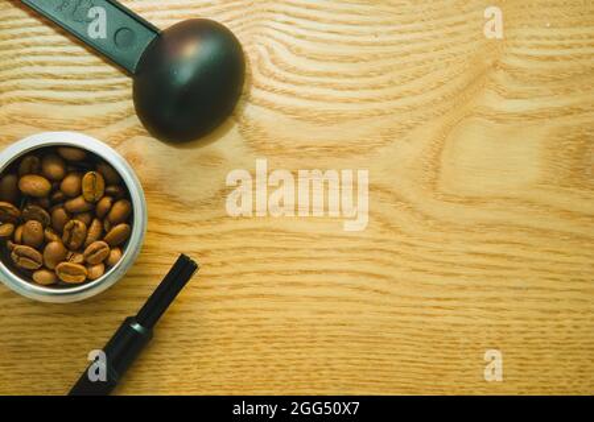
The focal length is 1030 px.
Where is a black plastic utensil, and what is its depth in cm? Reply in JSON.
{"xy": [136, 332], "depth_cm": 38.0}
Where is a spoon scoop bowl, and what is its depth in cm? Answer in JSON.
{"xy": [189, 79], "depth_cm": 37.3}
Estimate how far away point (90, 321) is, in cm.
39.0
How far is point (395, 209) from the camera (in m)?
0.396
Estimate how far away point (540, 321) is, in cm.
39.9
